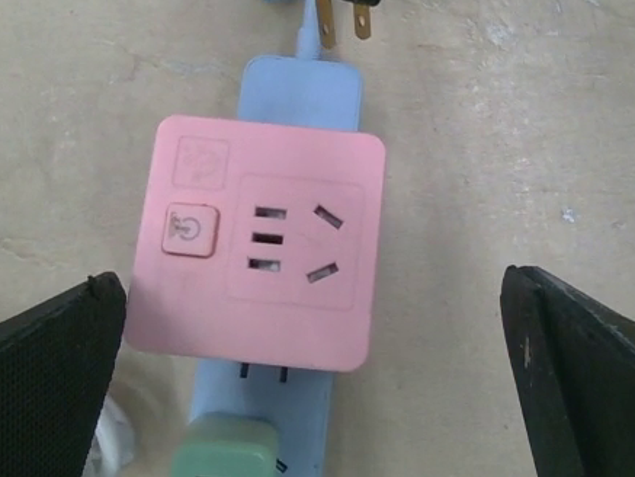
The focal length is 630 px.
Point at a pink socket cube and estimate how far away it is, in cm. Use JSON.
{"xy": [257, 243], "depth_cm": 15.1}
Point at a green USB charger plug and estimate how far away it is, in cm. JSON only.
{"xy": [224, 469], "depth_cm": 15.0}
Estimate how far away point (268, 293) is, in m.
0.15
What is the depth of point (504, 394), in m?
0.23
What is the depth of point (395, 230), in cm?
24.1
